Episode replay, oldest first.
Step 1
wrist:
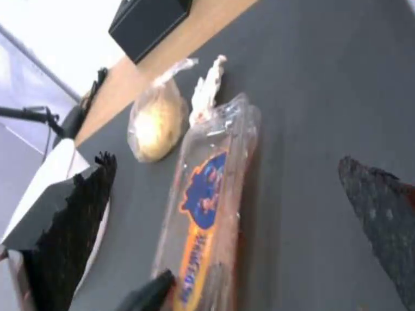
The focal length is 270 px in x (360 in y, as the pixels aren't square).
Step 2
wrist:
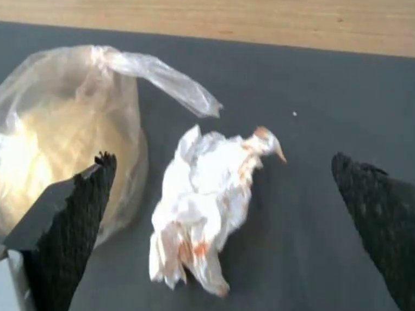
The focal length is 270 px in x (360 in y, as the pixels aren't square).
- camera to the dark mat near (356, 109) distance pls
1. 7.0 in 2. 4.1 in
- 1.
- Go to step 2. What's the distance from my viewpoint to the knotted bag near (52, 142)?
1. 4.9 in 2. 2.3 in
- 1.
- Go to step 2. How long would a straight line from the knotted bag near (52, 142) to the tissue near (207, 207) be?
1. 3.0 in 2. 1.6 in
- 1.
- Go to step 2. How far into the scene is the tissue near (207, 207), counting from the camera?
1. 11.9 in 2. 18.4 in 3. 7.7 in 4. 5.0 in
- 4.
